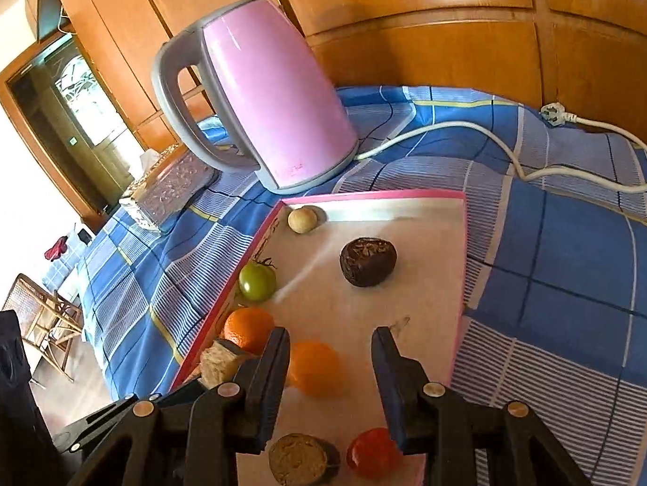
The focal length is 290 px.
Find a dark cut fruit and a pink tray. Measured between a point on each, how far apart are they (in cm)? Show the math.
Dark cut fruit: pixel (367, 261), depth ≈ 21.1 cm
Pink tray: pixel (420, 301), depth ≈ 19.7 cm
Difference across the image ≈ 4.6 cm
Depth difference = 21.1 - 19.7 = 1.4 cm
Total distance = √(difference across the image² + depth difference²) = √(4.6² + 1.4²) = 4.8 cm
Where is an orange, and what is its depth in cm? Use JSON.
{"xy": [315, 369], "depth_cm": 16.7}
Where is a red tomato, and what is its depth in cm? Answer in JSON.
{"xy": [373, 456], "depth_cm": 12.3}
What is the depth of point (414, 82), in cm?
36.9
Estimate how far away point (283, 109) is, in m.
0.277
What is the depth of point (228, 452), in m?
0.057
